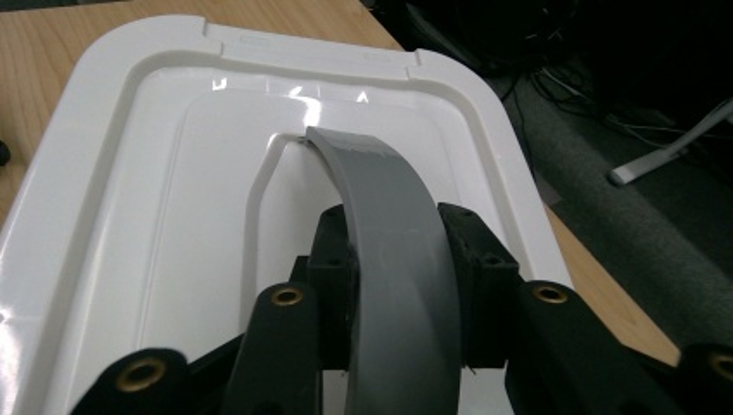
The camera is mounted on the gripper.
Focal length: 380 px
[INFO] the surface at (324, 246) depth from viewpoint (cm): 8.2
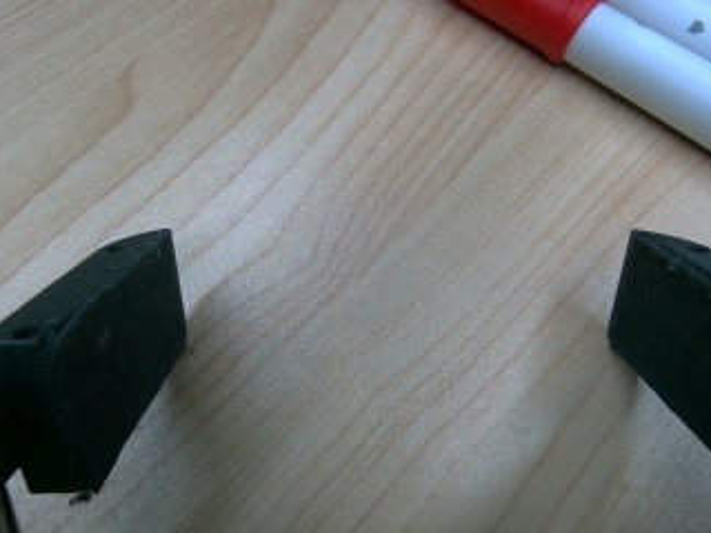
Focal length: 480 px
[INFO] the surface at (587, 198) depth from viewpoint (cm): 10.9
